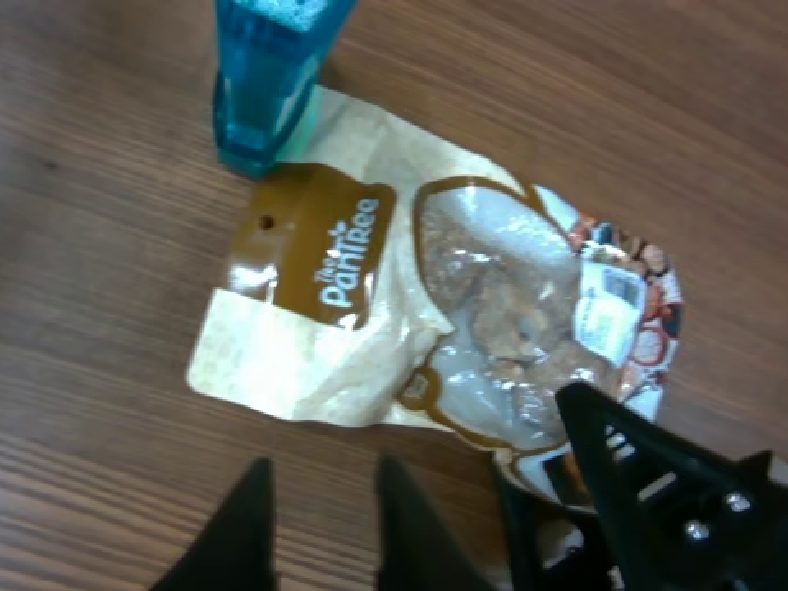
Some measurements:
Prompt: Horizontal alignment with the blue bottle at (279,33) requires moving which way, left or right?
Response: left

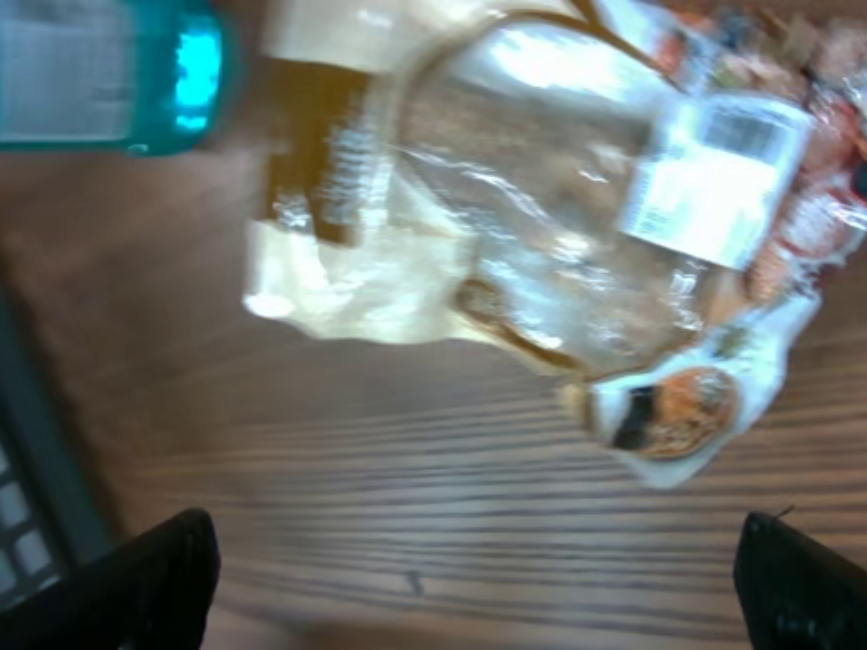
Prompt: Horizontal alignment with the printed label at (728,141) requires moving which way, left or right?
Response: right

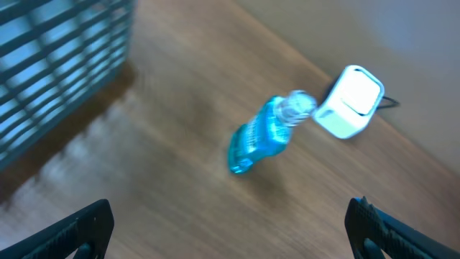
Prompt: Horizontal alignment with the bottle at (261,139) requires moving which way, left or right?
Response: right

